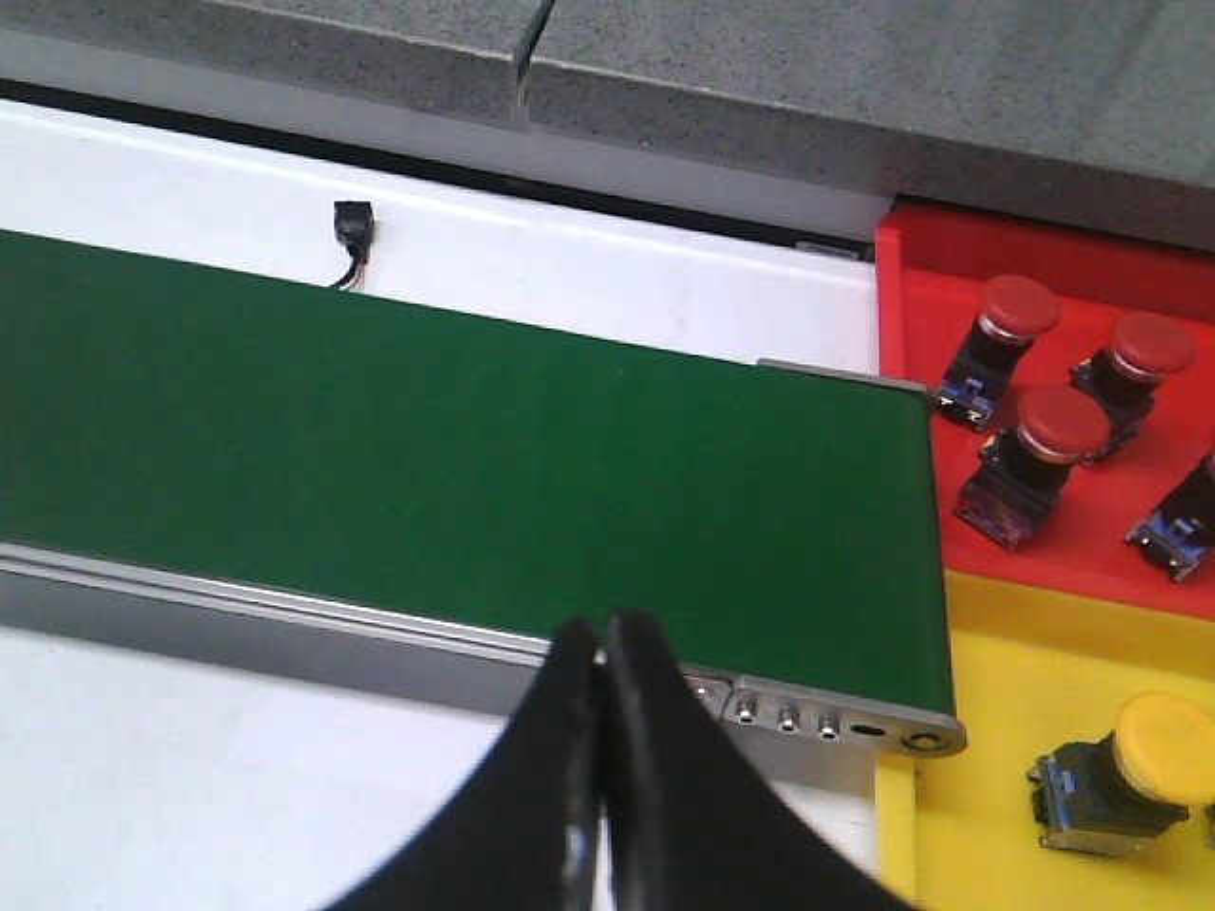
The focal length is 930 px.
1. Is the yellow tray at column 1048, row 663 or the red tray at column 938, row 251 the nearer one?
The yellow tray, by the look of it.
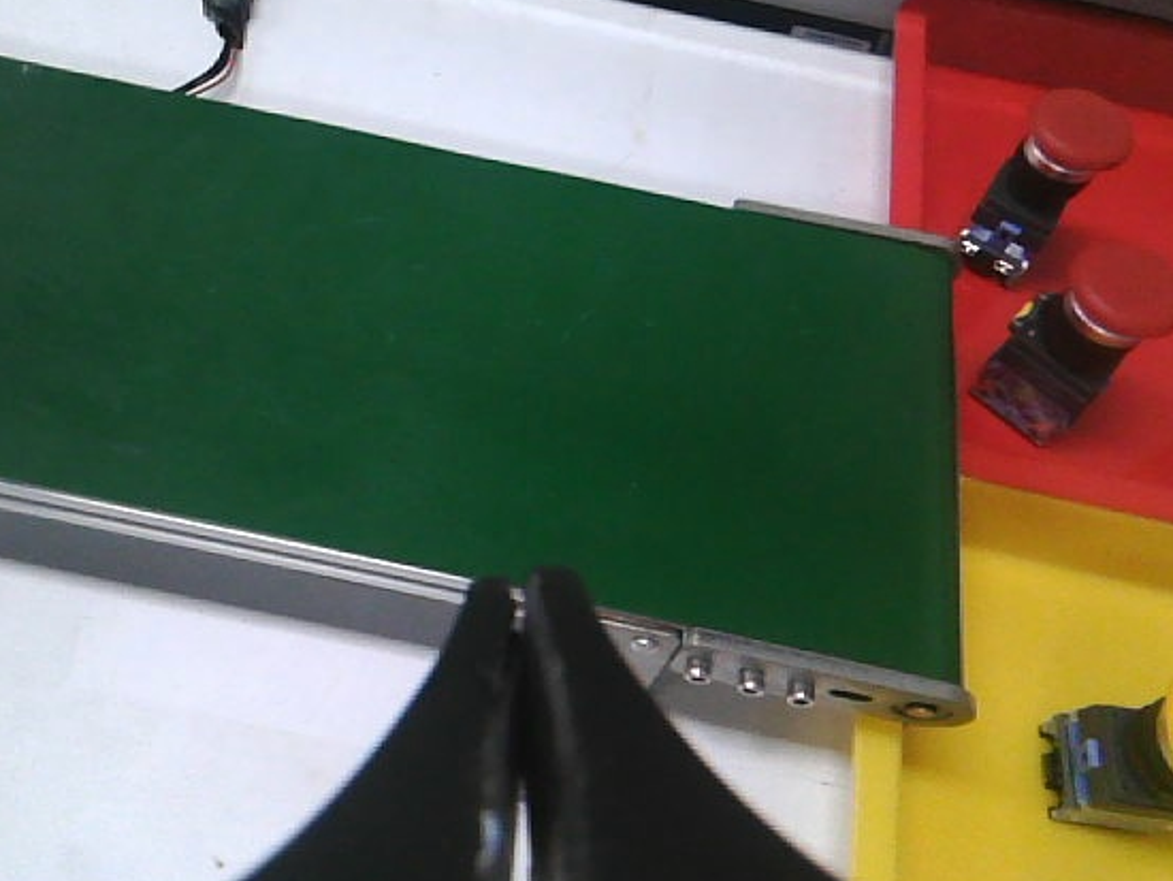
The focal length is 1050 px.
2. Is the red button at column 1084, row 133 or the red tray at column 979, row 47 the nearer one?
The red button, by the look of it.
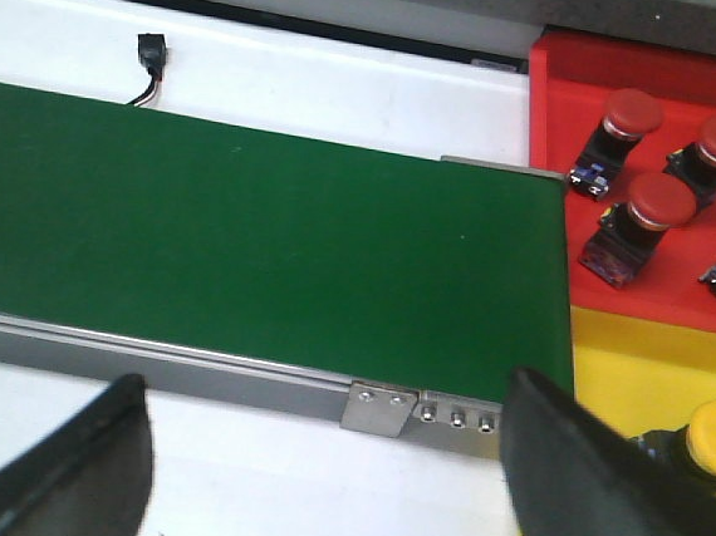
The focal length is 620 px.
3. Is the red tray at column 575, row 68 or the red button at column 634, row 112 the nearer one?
The red button, by the look of it.
